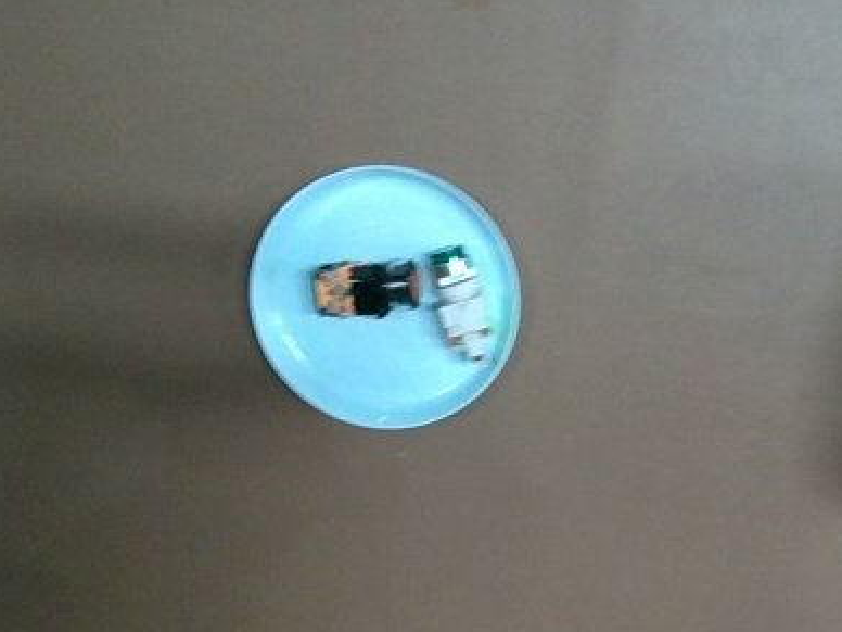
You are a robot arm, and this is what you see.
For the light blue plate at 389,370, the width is 19cm.
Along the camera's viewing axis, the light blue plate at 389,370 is 61cm out.
